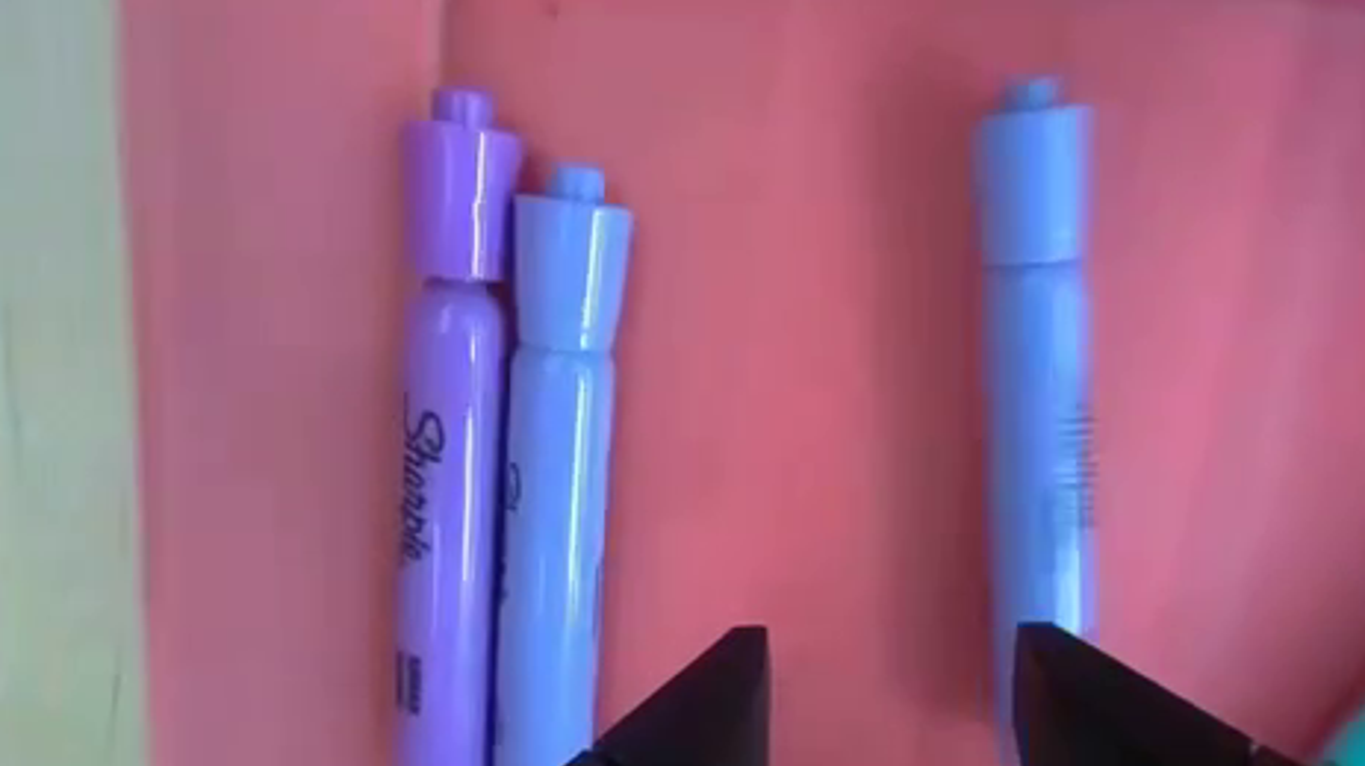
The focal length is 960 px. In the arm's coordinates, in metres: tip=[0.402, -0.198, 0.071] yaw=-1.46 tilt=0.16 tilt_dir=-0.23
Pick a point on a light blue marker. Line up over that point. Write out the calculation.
Light blue marker: pixel (1033, 139)
Where the gripper would land: (846, 516)
Error right in the image ≈ 0.026 m
Error up in the image ≈ 0.064 m
Image right, in the arm's axes = (cos(yaw), sin(yaw)) = (cos(-1.46), sin(-1.46)) = (0.111, -0.994)
Image up, in the arm's axes = (-sin(yaw), cos(yaw)) = (0.994, 0.111)
Move = error right × image right + error up × image up = 0.026 × (0.111, -0.994) + 0.064 × (0.994, 0.111) = (0.067, -0.019) m
Goal = tip + move = (0.402, -0.198) + (0.067, -0.019) = (0.469, -0.217) m
Length of the move = √(0.067² + (-0.019)²) = 0.070 m
Lined up before moving (within 0.02 m)? 0.070 ≥ 0.02, so no
